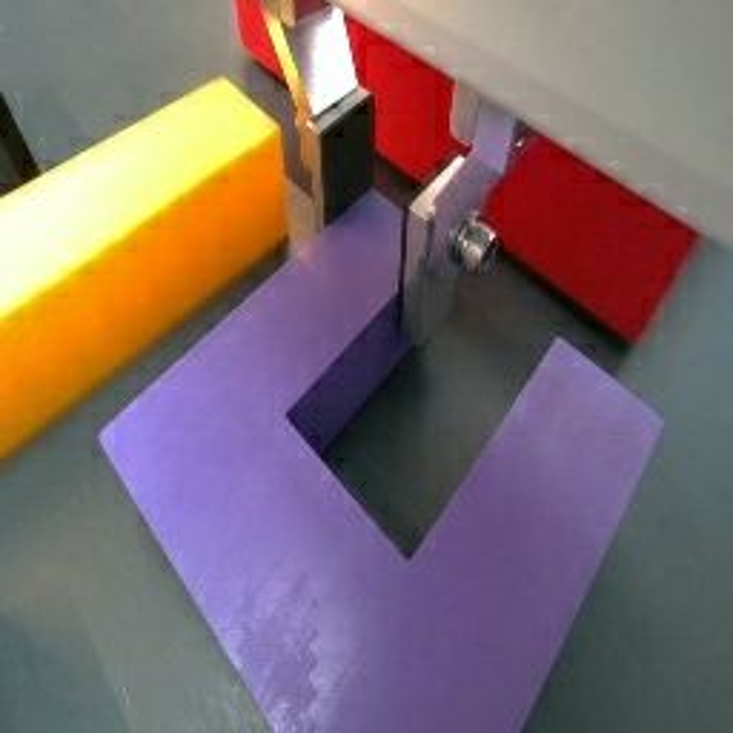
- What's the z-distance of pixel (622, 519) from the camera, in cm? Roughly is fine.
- 13 cm
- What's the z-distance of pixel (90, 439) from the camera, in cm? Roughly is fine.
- 14 cm
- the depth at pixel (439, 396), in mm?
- 150 mm
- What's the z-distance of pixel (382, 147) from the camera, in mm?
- 202 mm
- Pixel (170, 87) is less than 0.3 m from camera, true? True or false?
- true
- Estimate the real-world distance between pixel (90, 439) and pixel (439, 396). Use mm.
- 114 mm
